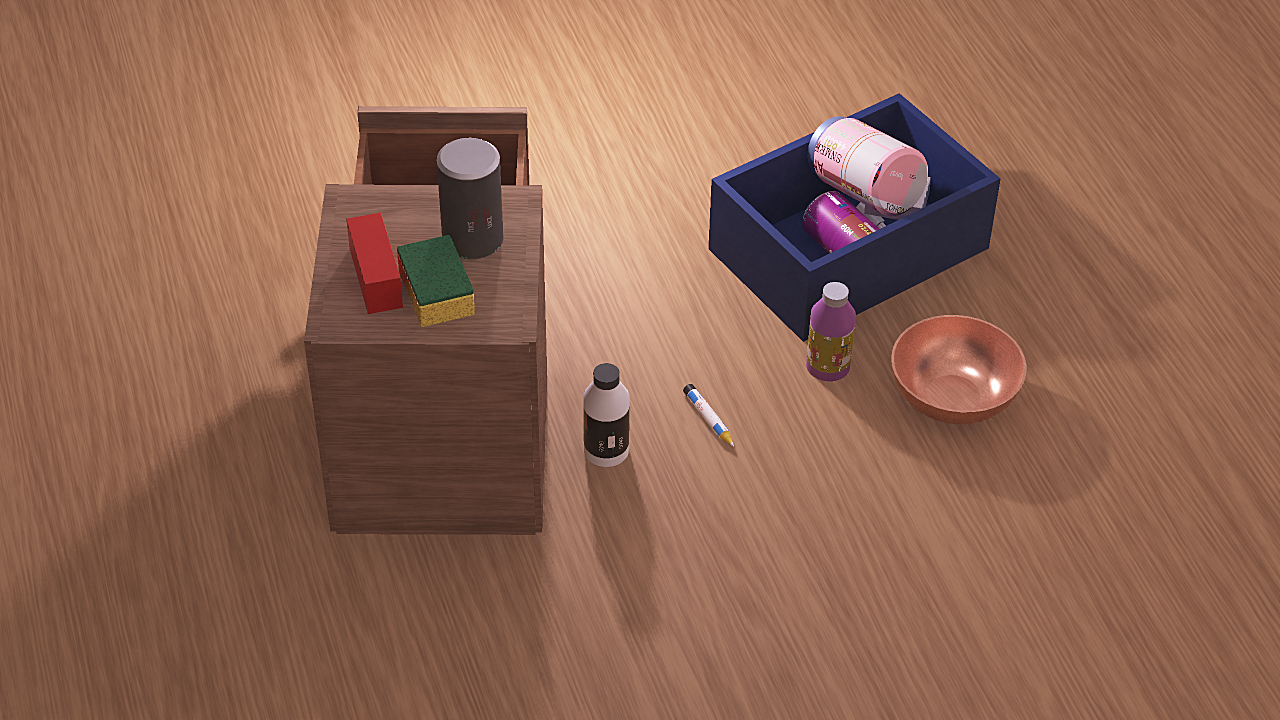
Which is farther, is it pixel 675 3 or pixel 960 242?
pixel 675 3

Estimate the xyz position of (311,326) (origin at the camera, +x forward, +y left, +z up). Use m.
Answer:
(2.353, 0.343, 0.035)

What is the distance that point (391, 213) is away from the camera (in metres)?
2.475

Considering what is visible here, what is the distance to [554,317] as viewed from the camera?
110.38 inches

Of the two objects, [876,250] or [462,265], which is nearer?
[462,265]

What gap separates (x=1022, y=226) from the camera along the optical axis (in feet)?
9.607

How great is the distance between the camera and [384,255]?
7.757 ft

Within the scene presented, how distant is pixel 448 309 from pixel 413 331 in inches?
1.71

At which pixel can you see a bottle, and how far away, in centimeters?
(606, 417), 257.3 centimeters

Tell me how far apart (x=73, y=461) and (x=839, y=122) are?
1.023m

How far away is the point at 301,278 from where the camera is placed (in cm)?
284.6

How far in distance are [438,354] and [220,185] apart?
74.0cm

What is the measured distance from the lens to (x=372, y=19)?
126.50 inches

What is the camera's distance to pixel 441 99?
3.092 meters

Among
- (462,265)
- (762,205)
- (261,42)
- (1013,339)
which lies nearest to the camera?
(462,265)

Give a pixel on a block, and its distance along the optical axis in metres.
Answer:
(374, 263), 2.356 metres

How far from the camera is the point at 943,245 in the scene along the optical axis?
2831mm

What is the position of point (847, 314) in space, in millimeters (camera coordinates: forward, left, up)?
(2670, -245, 54)

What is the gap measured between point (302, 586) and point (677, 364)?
0.544 meters
